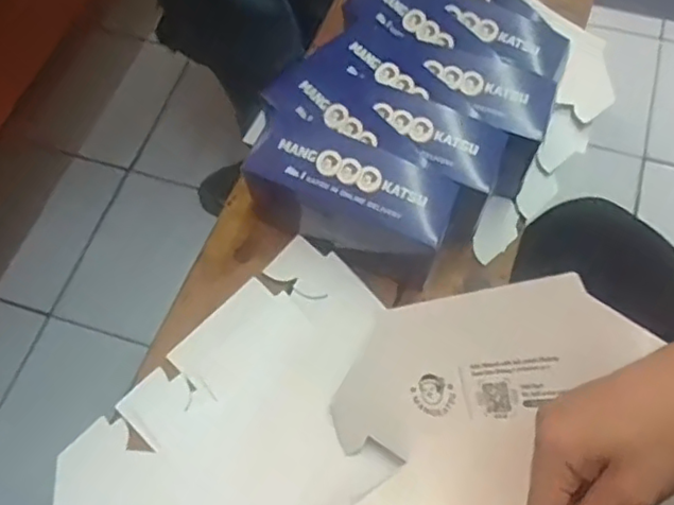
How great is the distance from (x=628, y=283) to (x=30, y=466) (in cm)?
95.9

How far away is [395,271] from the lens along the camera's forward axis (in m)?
0.627

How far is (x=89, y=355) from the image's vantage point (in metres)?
1.149

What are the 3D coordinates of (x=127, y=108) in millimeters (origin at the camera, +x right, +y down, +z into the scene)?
(-412, -284, 1325)

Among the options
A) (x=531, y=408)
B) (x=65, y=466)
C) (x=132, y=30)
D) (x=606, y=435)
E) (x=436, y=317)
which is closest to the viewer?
(x=606, y=435)

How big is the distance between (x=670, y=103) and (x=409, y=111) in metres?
1.086

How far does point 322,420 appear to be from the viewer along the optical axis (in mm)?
593

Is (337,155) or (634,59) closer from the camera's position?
(337,155)

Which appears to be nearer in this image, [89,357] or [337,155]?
[337,155]

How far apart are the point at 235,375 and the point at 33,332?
67.1cm

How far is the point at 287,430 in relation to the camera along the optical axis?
59.1 centimetres

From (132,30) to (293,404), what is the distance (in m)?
0.982

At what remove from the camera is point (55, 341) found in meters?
1.137

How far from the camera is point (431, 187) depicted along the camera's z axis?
0.552 m

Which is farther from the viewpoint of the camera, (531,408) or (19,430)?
(19,430)

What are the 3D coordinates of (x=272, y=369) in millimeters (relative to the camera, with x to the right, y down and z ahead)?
(-59, 107, 607)

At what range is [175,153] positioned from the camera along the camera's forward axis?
1.260m

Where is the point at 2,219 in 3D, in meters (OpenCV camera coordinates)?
(-0.617, -0.062, 1.247)

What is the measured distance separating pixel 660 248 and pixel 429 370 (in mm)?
251

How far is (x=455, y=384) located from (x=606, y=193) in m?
0.902

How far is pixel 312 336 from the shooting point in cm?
61.6

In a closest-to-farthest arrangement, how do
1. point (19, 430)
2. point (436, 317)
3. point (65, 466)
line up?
1. point (436, 317)
2. point (65, 466)
3. point (19, 430)

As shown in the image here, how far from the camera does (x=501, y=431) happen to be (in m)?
0.477
